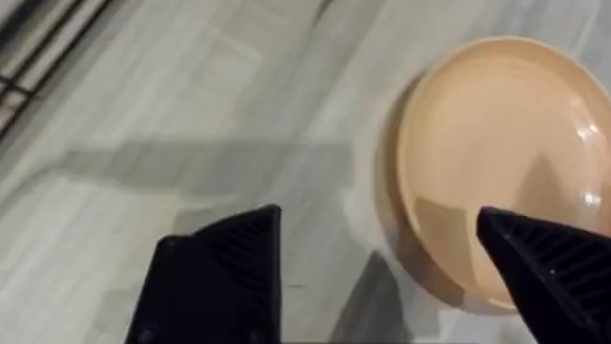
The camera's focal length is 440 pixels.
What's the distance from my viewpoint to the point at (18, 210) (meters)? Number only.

0.222

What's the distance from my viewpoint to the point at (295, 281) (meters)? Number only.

0.254

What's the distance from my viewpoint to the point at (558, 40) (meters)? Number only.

0.345

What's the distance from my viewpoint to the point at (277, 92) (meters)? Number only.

0.276

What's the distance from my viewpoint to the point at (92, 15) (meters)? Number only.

0.254

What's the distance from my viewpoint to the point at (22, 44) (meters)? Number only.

0.239

